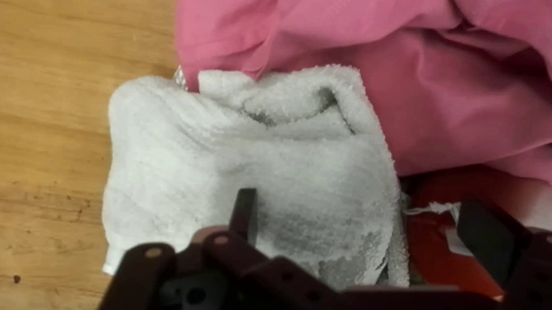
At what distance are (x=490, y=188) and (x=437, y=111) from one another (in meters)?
0.044

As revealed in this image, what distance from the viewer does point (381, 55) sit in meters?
0.184

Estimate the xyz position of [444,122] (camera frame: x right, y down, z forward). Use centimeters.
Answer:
(8.1, -1.6, 18.1)

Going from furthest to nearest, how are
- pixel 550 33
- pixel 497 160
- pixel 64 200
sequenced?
pixel 64 200 → pixel 497 160 → pixel 550 33

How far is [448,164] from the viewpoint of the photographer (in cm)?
18.9

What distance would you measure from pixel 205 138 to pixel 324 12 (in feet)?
0.260

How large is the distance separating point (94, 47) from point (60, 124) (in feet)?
0.179

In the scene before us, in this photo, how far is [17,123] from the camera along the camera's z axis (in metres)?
0.245

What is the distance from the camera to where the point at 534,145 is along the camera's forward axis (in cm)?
17.5

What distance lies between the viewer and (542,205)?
17.0 cm

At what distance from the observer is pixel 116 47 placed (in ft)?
0.753

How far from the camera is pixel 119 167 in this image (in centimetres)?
19.0

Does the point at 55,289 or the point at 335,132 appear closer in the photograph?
the point at 335,132

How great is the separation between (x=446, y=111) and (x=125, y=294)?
15.6 cm

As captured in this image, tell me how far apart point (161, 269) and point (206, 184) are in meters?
0.075

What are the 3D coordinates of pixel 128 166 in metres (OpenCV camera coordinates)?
(-0.072, 0.005, 0.188)

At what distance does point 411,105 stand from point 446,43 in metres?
0.034

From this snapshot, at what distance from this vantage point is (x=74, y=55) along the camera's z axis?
0.232 meters

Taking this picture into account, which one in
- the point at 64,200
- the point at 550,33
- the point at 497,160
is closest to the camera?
the point at 550,33

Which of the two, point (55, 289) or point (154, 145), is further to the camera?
point (55, 289)

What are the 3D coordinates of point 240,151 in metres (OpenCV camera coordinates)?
(-0.016, -0.002, 0.172)

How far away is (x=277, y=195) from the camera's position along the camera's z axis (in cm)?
16.8

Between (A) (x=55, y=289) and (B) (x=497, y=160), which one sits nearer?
(B) (x=497, y=160)
